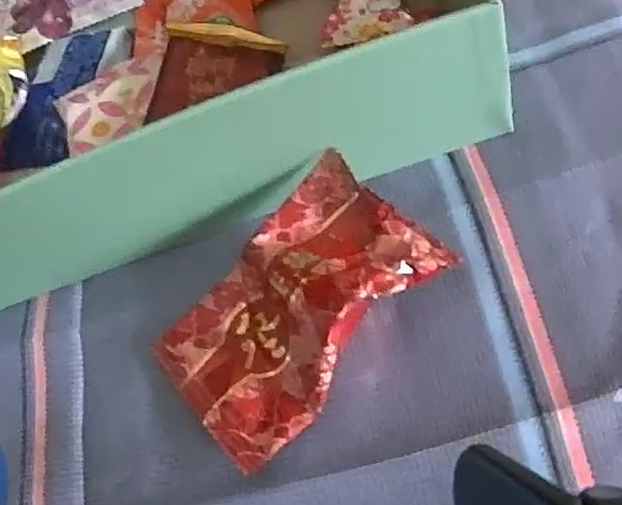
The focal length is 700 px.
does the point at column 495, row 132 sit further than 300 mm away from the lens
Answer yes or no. No.
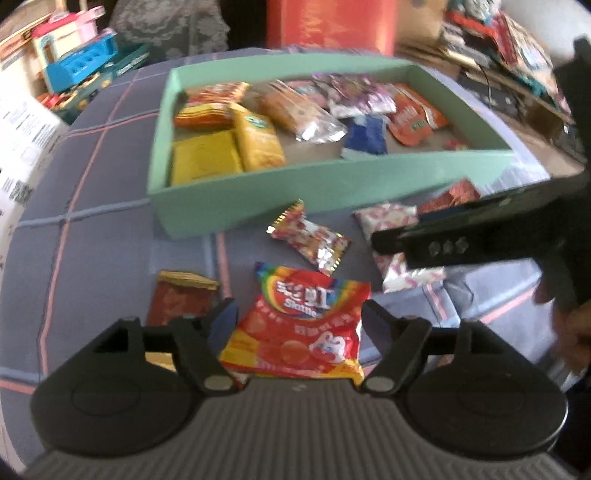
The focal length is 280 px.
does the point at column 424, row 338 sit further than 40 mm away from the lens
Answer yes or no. Yes.
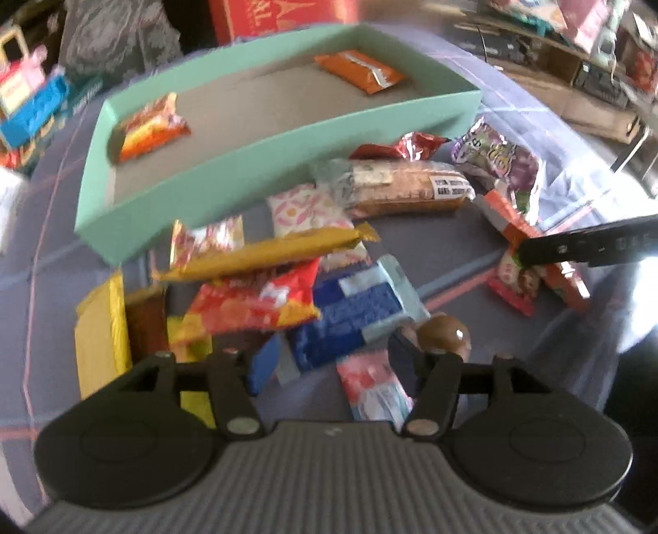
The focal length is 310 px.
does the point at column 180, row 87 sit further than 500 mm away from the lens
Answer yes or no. No.
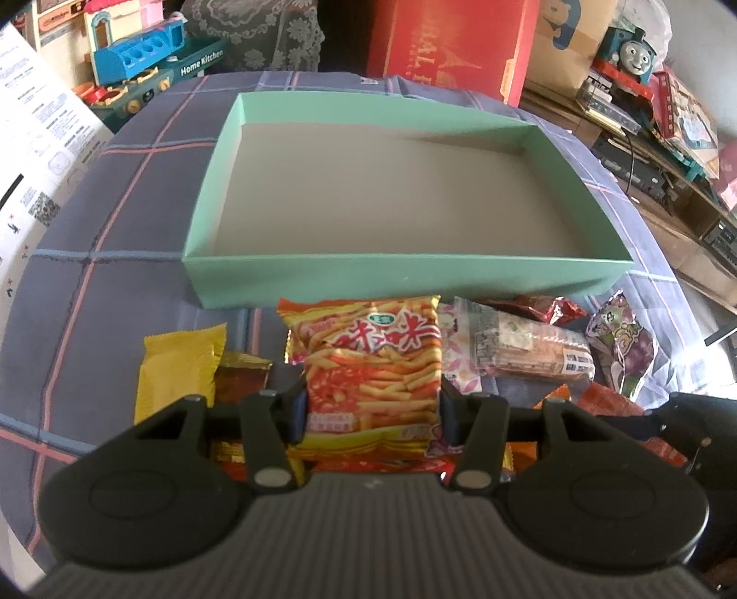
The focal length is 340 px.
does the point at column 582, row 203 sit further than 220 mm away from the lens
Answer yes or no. Yes.
